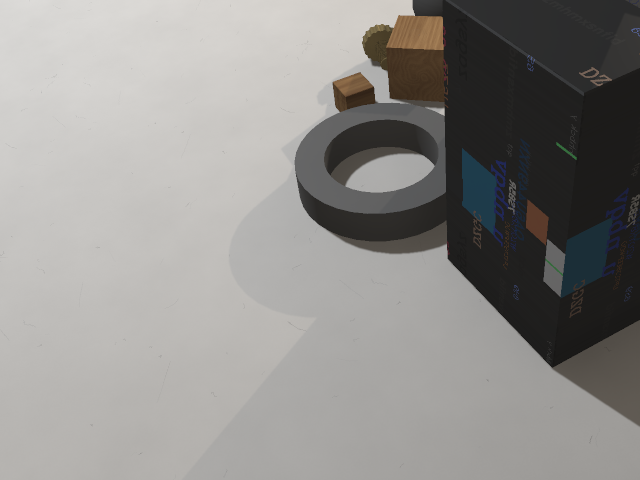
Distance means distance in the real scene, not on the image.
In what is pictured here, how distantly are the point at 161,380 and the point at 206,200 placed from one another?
0.152 m

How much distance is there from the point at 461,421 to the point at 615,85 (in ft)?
0.625

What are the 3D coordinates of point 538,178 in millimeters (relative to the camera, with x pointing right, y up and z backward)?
(100, 28, -394)

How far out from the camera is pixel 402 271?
525 millimetres

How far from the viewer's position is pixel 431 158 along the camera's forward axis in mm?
593

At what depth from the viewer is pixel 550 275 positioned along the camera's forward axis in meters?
0.421

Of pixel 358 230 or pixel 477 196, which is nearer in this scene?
pixel 477 196

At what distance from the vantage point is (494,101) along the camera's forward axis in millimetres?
401

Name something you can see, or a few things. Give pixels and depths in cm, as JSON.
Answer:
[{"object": "block", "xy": [353, 92], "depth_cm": 62.6}, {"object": "cube", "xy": [416, 59], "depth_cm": 62.4}]

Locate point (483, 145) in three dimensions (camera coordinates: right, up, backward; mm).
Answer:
(81, 47, -428)

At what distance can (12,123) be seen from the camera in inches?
27.18

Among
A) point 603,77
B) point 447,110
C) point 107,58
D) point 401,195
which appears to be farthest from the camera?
point 107,58

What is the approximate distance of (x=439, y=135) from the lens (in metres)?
0.577

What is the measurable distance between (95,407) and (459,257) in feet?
0.740

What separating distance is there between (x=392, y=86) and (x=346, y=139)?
0.074m

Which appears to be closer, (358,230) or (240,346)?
(240,346)

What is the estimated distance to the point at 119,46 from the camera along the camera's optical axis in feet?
2.484

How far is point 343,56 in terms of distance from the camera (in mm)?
704
